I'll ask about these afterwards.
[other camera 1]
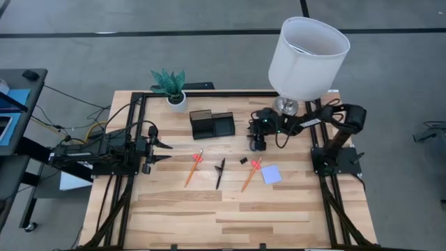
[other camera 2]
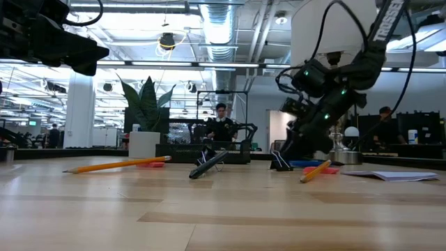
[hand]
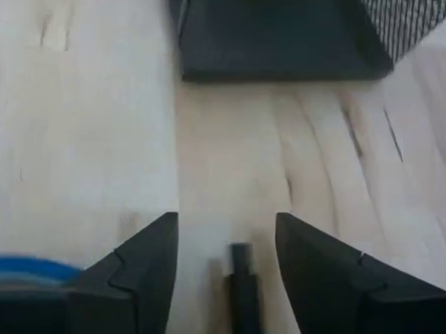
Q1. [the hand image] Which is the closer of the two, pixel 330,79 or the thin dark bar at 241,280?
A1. The thin dark bar at 241,280

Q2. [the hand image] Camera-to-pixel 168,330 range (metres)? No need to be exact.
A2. 0.10 meters

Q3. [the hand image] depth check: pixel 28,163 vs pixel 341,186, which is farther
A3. Pixel 341,186

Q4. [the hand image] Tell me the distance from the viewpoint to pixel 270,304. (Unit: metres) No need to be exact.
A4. 0.11 meters

